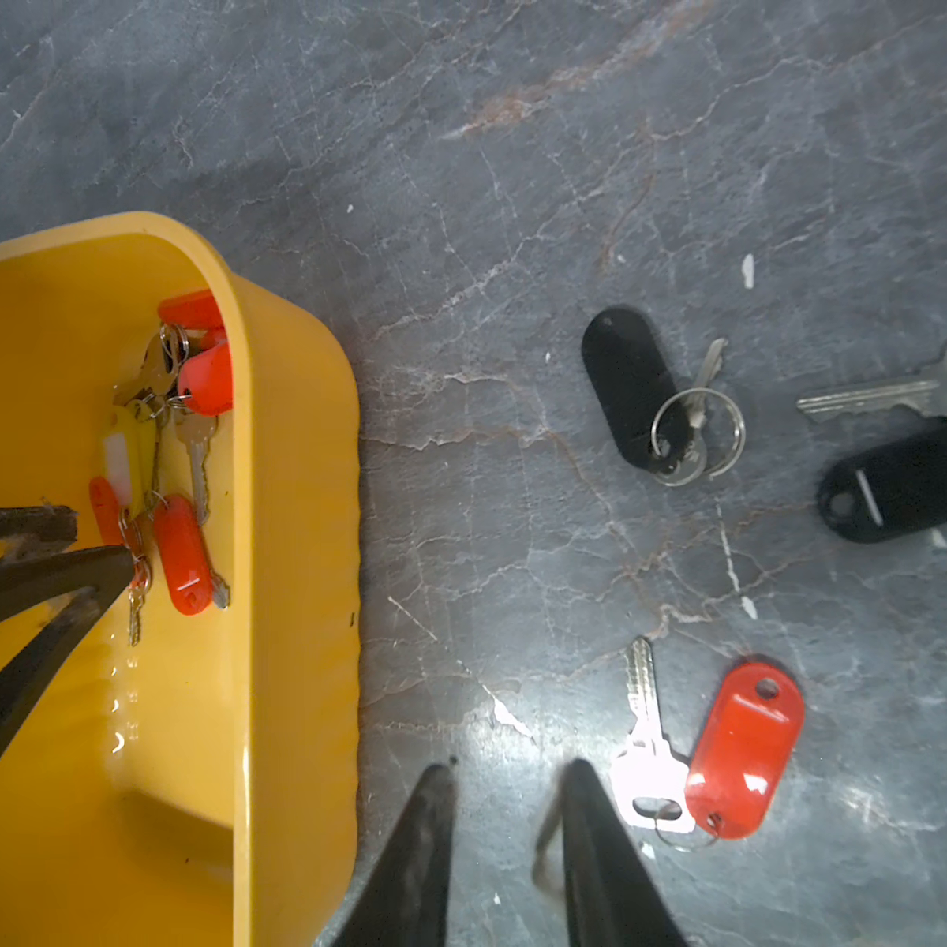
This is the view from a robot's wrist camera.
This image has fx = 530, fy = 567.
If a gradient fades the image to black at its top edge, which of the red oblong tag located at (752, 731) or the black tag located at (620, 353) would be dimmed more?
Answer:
The black tag
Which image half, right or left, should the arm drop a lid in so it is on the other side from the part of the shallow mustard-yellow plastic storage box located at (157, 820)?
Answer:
Right
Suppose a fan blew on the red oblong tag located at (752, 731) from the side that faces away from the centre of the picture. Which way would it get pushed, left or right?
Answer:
Left
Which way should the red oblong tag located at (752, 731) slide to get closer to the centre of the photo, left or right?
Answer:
Left
